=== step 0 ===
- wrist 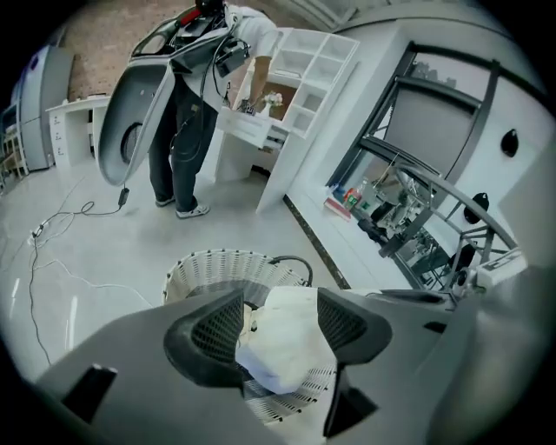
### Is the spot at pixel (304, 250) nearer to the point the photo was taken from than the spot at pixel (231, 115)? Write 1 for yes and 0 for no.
0

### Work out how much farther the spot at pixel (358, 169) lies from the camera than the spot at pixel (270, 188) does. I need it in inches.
It's 7.9 inches deeper.

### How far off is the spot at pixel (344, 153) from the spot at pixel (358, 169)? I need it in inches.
Around 11.5 inches.

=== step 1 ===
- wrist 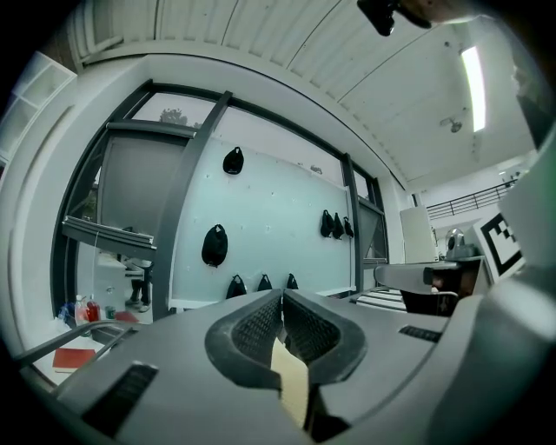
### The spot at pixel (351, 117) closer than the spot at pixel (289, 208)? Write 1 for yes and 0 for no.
0

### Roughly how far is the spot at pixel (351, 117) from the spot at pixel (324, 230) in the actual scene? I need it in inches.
About 60.8 inches.

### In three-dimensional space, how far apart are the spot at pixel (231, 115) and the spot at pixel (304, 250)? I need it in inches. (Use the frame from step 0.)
~44.5 inches

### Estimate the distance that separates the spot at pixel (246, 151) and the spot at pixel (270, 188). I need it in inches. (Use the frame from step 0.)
My estimate is 26.2 inches.

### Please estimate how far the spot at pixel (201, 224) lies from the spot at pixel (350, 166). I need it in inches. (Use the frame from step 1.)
That's roughly 71.7 inches.

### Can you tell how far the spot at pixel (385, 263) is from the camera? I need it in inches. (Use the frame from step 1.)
I'd estimate 64.5 inches.

